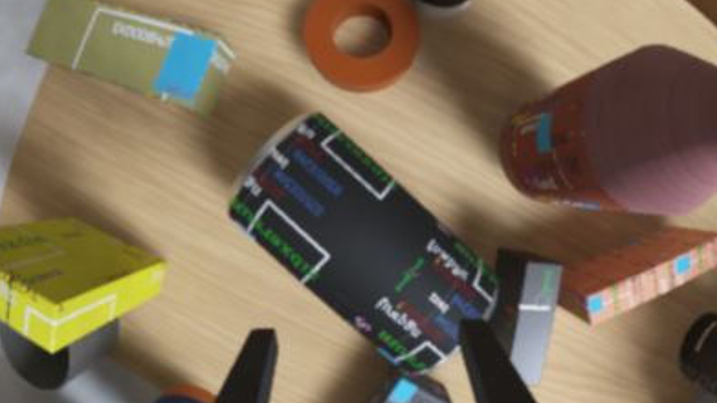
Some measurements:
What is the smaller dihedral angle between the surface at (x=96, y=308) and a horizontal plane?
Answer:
90°
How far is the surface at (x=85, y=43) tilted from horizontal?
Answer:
0°
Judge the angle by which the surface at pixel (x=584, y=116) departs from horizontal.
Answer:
90°
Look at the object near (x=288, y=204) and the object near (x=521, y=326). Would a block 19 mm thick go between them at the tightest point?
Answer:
No
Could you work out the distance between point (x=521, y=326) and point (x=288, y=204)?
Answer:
124 mm
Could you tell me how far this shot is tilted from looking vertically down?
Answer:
2°
